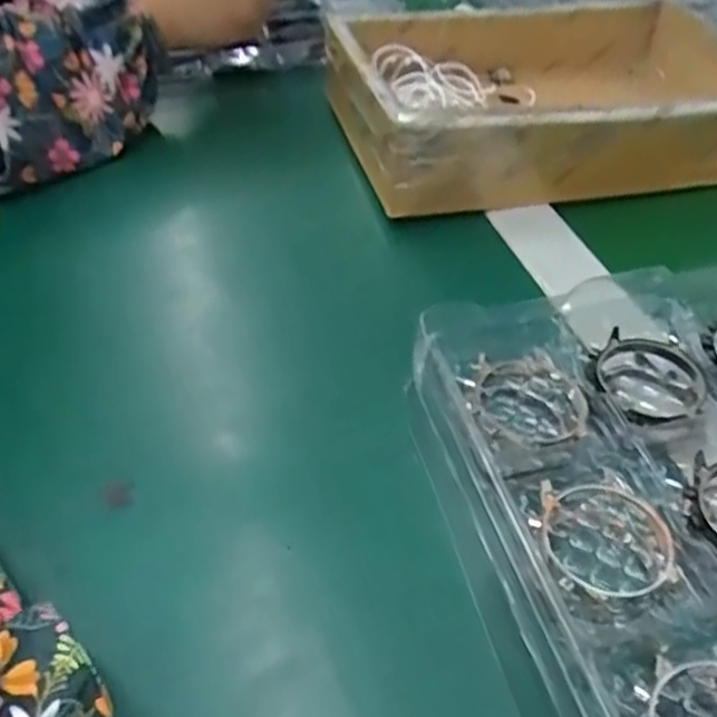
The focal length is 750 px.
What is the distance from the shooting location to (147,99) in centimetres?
55.6

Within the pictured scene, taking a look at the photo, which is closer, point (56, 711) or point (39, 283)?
point (56, 711)

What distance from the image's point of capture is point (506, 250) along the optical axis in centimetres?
43.4

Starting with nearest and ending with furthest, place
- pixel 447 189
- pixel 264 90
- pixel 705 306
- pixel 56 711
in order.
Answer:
1. pixel 56 711
2. pixel 705 306
3. pixel 447 189
4. pixel 264 90

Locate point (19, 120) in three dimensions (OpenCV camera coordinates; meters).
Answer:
(-0.211, -0.148, 0.479)

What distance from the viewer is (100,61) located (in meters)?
0.510

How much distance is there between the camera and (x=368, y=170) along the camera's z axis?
0.470 meters

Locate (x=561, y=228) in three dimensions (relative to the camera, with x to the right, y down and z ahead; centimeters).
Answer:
(12.1, -7.8, 44.3)

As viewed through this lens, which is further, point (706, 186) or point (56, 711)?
point (706, 186)

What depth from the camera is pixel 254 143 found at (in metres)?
0.611

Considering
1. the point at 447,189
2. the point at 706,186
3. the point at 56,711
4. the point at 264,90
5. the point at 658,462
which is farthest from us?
the point at 264,90

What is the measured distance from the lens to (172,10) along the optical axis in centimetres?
54.6

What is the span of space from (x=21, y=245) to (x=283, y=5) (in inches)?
14.86

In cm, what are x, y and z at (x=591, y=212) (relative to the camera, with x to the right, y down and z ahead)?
(15.2, -9.5, 48.5)

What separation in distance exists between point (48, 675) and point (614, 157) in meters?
0.407

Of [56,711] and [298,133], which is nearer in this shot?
[56,711]

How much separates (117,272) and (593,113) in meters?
0.358

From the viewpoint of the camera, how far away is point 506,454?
0.285 metres

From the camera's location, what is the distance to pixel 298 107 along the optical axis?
61.0 centimetres

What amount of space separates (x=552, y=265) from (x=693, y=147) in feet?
0.428

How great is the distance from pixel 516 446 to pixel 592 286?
10.7 cm

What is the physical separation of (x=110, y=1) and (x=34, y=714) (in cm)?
49.9

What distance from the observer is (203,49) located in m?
0.630
